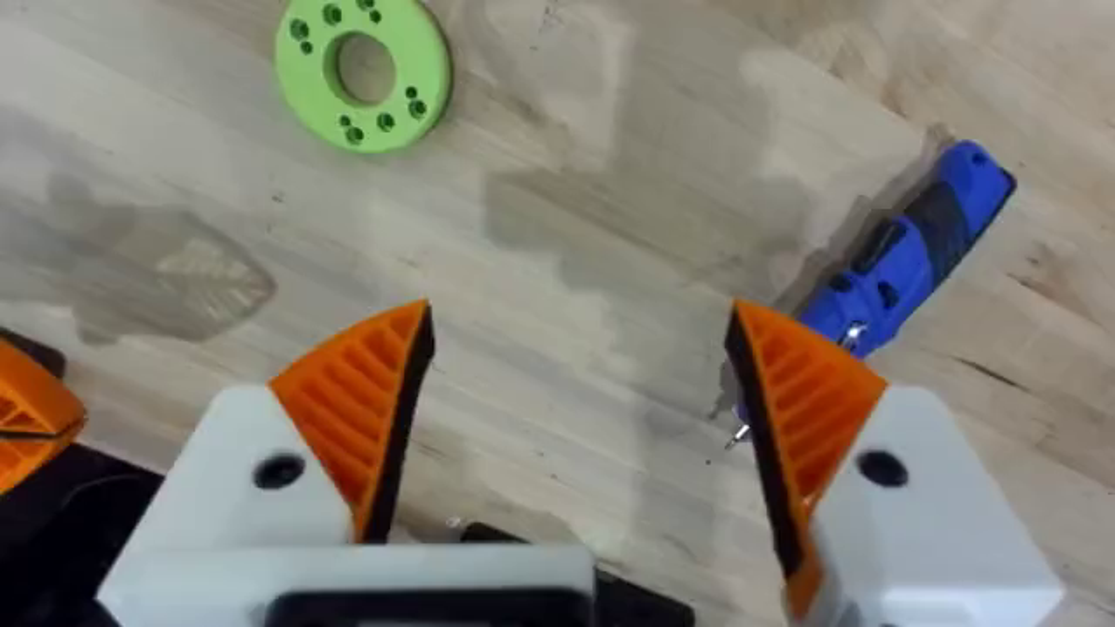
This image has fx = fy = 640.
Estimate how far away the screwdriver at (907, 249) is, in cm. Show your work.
True size ≈ 4.9 cm
Edge pixels: (878, 222), (941, 281)
Size in pixels = √((941 − 878)² + (281 − 222)²) = 86 px
Distance = focal length × true size ÷ size in pixels = 640 × 4.9 ÷ 86 = 36.5 cm
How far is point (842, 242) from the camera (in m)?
0.392
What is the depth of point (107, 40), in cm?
34.9
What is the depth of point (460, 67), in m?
0.353
